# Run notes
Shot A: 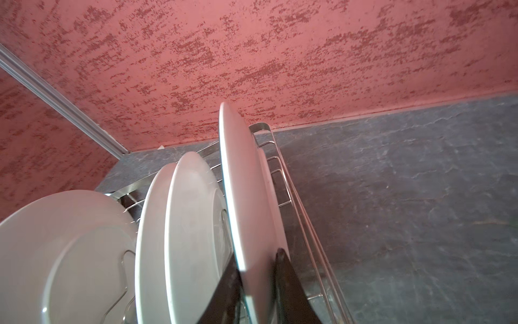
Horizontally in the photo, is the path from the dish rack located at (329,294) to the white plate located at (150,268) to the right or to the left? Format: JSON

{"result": "left"}

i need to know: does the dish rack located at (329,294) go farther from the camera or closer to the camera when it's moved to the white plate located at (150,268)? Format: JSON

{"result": "closer"}

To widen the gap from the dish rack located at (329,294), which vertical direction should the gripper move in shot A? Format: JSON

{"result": "up"}

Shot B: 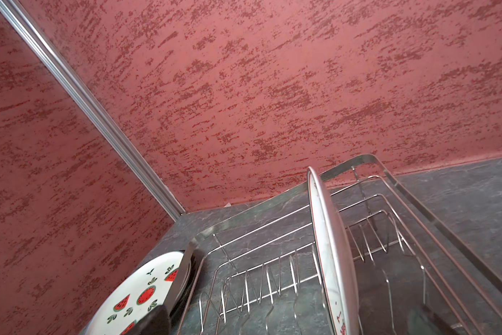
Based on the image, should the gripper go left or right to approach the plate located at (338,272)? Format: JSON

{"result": "right"}

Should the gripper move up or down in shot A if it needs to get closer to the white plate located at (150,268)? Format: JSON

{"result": "down"}

